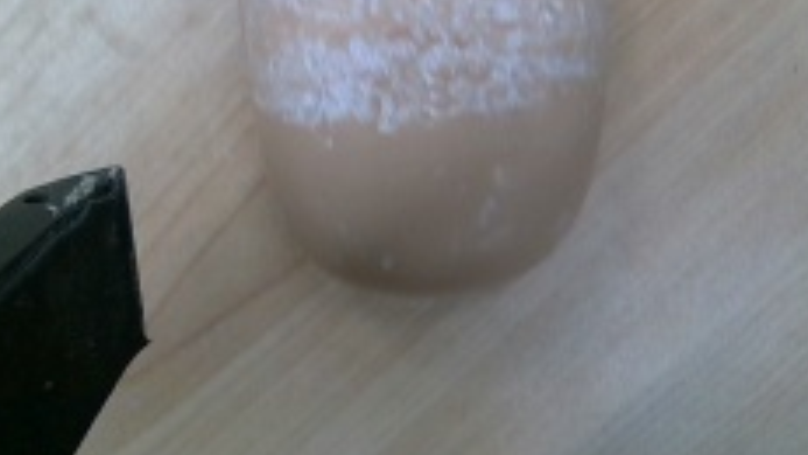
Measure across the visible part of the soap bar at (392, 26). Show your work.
True size ~ 5.5 cm
Edge pixels: (243, 26), (603, 26)
Size in the image = 603 - 243 = 360 px
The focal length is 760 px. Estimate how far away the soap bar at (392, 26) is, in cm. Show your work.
Distance from the camera = focal length * true size / size in the image = 760 * 5.5 / 360 = 11.6 cm
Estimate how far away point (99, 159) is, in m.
0.14
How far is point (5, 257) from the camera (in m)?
0.07
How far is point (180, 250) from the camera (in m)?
0.14
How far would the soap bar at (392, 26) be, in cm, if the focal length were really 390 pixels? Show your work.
Distance from the camera = focal length * true size / size in the image = 390 * 5.5 / 360 = 6.0 cm
